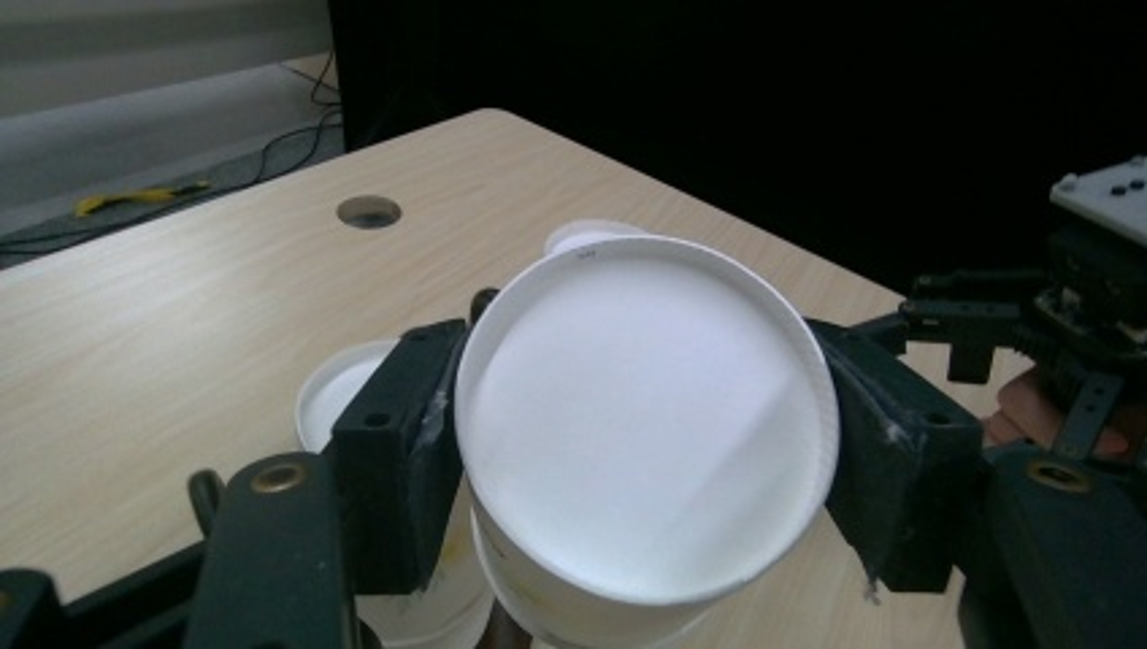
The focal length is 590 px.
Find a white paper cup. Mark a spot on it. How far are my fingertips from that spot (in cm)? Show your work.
Where the fingertips would meet: at (623, 363), depth ≈ 11.4 cm
White paper cup: at (647, 398), depth ≈ 8.1 cm
Forward = object depth - fingertip depth = 8.1 - 11.4 = -3.3 cm
Right of the fingertips ≈ 0.1 cm
Down from the fingertips ≈ 0.3 cm
Distance = sqrt(forward^2 + right^2 + down^2) = sqrt((-3.3)^2 + 0.1^2 + 0.3^2) = 3.3 cm
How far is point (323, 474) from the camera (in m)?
0.066
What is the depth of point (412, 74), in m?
1.263
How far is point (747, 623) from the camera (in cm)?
27.4
